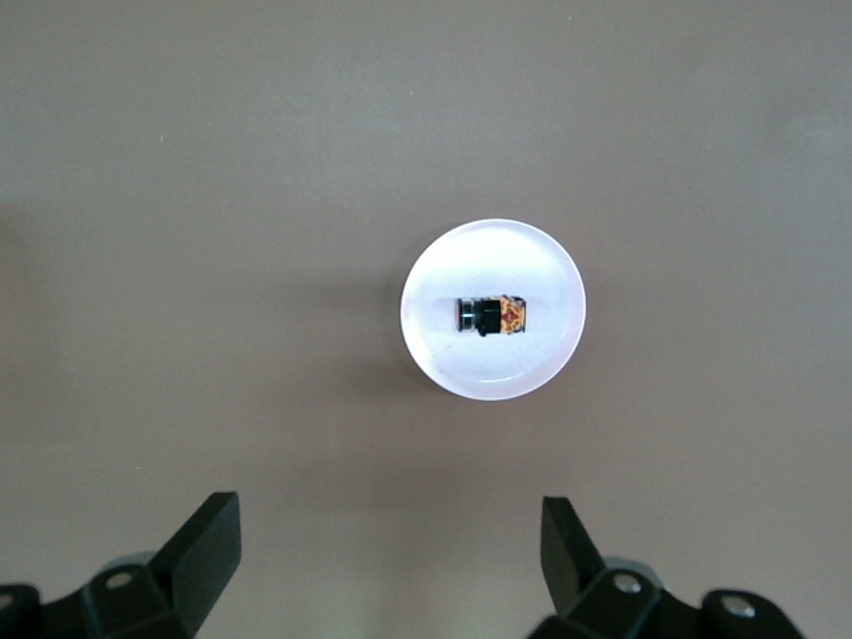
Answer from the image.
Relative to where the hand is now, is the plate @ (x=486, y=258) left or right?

Right

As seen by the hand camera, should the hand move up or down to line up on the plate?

Up

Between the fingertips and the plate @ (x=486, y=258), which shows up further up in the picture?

The plate @ (x=486, y=258)

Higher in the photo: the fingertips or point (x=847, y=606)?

The fingertips

